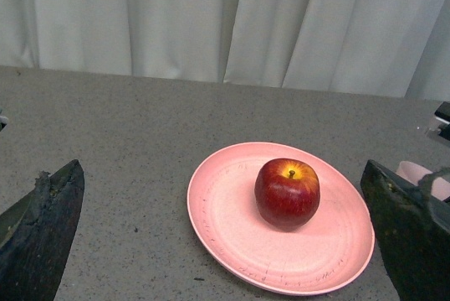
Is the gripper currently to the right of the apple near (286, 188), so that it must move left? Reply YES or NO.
NO
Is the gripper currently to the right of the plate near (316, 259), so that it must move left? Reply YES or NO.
NO
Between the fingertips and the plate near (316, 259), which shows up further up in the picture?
In the picture, the fingertips appear further up.
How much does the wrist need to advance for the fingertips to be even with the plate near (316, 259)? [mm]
165mm more.
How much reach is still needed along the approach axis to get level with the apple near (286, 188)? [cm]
20.4cm along the approach axis.
